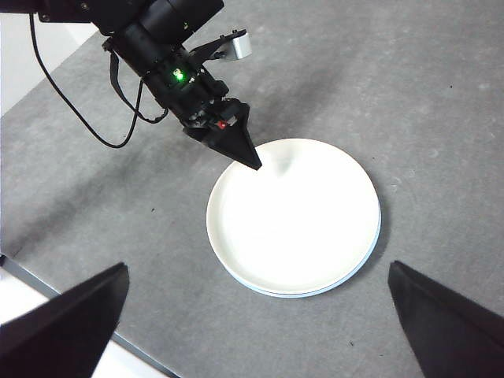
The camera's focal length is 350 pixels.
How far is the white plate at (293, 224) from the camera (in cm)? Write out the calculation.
Real size ~ 20.0 cm
Edges: (222, 263), (365, 174)
Size in pixels = sqrt((365 - 222)**2 + (263 - 174)**2) = 168 px
Distance = focal length * real size / size in pixels = 350 * 20.0 / 168 = 41.7 cm
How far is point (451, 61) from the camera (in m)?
0.533
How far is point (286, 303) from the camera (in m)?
0.392
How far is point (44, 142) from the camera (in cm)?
65.2
